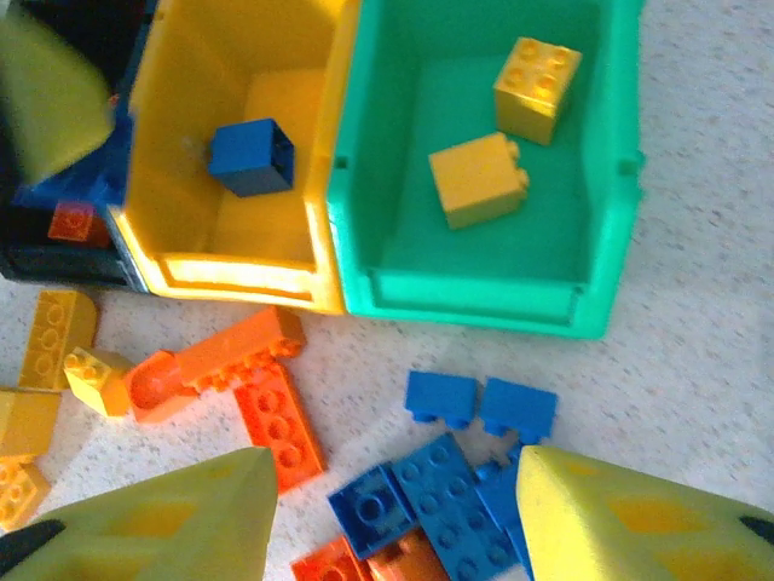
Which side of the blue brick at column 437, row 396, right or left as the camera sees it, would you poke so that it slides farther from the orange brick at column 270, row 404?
Left
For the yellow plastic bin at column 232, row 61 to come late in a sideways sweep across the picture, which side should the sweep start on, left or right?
Right
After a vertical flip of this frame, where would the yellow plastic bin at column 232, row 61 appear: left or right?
Left
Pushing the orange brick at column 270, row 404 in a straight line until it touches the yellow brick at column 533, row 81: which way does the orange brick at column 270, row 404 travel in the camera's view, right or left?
Right
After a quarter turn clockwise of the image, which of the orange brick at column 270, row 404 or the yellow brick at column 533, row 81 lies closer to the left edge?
The orange brick
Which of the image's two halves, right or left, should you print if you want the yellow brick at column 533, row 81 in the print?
Right
